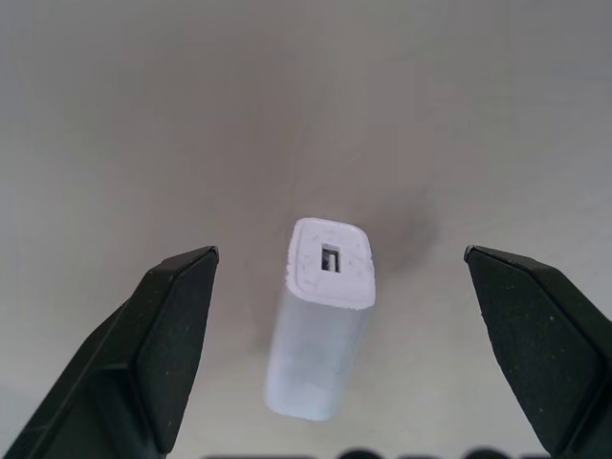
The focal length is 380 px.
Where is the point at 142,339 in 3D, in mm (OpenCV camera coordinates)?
(-27, 18, 62)

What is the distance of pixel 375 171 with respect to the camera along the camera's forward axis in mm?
108

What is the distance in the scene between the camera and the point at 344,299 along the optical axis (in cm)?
8.8

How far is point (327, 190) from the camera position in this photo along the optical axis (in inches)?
4.38

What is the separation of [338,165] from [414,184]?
0.074 ft

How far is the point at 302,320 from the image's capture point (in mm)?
90

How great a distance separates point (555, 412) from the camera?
6.8 cm

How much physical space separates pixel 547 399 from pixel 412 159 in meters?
0.06

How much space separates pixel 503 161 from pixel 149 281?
3.77 inches

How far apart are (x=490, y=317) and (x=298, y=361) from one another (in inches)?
1.92

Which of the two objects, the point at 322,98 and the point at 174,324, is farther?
the point at 322,98

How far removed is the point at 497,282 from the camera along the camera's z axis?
0.09m

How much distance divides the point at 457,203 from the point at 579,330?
2.12 inches

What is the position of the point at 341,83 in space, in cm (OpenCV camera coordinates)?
(0.9, -3.8, 9.7)

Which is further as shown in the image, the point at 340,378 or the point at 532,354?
the point at 340,378

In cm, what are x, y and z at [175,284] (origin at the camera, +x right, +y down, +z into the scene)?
(-2.6, 1.1, 7.4)

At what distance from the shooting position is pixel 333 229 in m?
0.10

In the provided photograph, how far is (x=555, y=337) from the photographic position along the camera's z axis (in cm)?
6.8

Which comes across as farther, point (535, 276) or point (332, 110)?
point (332, 110)

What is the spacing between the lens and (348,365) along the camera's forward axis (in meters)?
0.10
